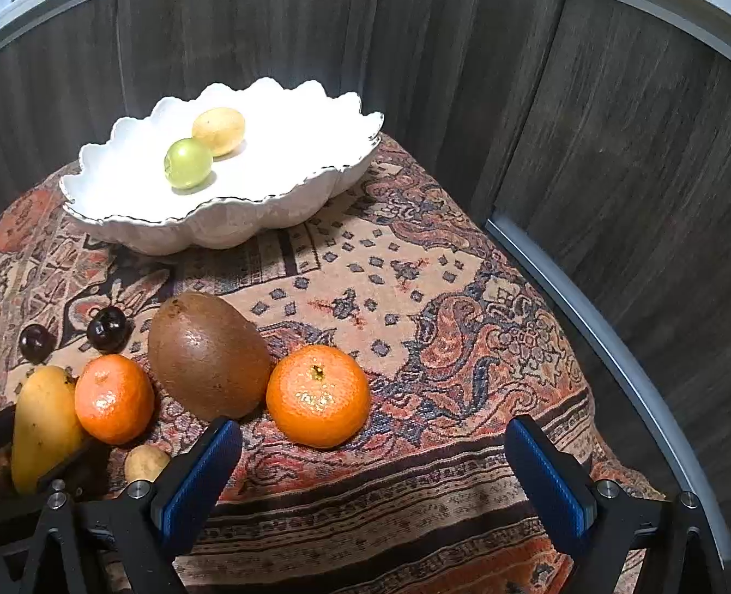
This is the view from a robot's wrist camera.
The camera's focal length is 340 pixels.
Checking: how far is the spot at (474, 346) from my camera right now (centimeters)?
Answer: 19.6 centimeters.
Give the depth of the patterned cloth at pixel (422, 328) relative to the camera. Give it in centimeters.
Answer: 20.1 centimeters.
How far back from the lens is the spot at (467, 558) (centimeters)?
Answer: 11.4 centimeters.
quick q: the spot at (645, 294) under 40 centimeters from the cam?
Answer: Yes.
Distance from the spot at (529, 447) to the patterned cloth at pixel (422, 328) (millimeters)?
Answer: 120 millimeters.
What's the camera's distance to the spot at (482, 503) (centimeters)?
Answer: 13.4 centimeters.
